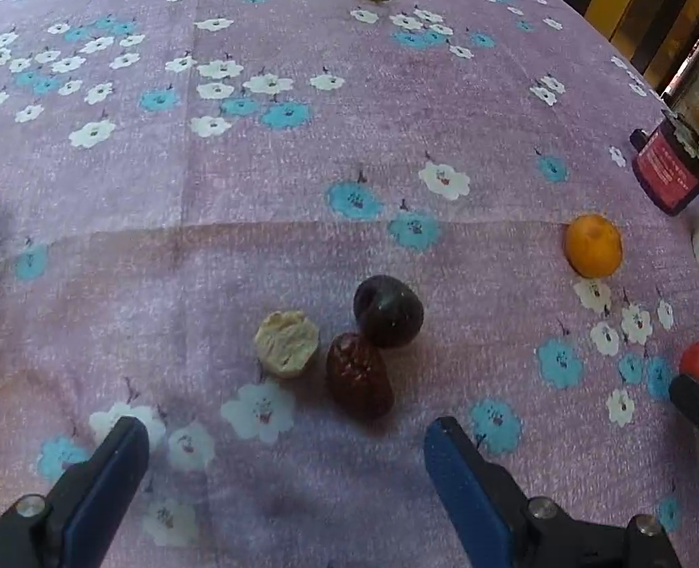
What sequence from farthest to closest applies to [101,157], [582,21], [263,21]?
[582,21] → [263,21] → [101,157]

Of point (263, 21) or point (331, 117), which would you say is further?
point (263, 21)

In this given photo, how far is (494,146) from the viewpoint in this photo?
8.80 inches

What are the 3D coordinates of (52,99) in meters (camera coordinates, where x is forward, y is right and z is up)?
(0.190, -0.179, 0.122)

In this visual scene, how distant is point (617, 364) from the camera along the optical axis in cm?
17.2

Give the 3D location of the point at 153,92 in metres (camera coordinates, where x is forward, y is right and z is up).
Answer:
(0.200, -0.108, 0.113)

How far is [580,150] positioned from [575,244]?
0.361 ft

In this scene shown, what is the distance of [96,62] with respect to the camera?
211 millimetres

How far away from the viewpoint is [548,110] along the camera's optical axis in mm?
262

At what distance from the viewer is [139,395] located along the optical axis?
12.6cm

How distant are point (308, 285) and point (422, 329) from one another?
47 mm

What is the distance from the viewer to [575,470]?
0.14 metres

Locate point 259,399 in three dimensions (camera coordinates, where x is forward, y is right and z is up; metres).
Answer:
(0.134, -0.030, -0.039)

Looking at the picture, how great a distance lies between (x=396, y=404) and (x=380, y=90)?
0.590 feet

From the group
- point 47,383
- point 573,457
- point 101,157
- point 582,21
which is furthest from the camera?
point 582,21

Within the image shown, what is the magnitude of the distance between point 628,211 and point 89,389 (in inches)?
12.39

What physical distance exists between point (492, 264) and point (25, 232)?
0.709 feet

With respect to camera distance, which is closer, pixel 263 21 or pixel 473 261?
pixel 473 261

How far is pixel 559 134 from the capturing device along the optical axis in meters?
0.25

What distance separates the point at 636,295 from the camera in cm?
19.6

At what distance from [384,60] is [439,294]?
17.2cm

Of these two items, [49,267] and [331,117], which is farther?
[331,117]

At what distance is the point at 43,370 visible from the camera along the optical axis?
120 mm
